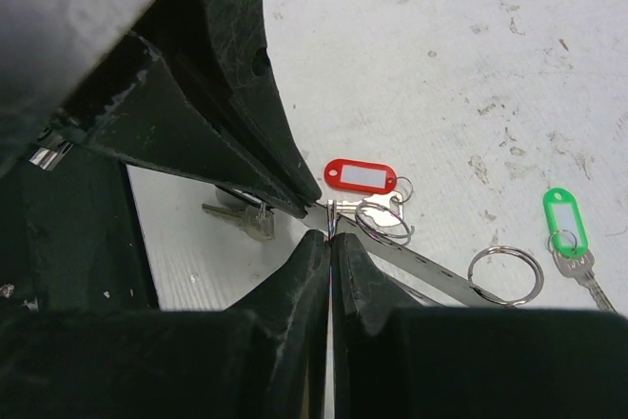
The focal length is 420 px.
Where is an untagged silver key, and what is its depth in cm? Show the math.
Pixel: (253, 219)
Edge pixels: (204, 211), (273, 227)
Apparent span = sqrt((273 - 204)**2 + (227 - 211)**2) = 71 px
True span ~ 4.6 cm
Distance from the camera = focal length * true span / apparent span = 420 * 4.6 / 71 = 27.2 cm
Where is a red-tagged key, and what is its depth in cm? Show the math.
Pixel: (351, 175)
Edge pixels: (324, 171), (396, 181)
Apparent span = sqrt((396 - 324)**2 + (181 - 171)**2) = 73 px
True span ~ 4.9 cm
Distance from the camera = focal length * true span / apparent span = 420 * 4.9 / 73 = 28.2 cm
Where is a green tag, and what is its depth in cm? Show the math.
Pixel: (569, 240)
Edge pixels: (554, 187), (574, 257)
Apparent span = sqrt((574 - 554)**2 + (257 - 187)**2) = 73 px
True span ~ 4.8 cm
Distance from the camera = focal length * true span / apparent span = 420 * 4.8 / 73 = 27.6 cm
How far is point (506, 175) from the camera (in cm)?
28.6
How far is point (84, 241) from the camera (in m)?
0.26
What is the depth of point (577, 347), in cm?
3.2
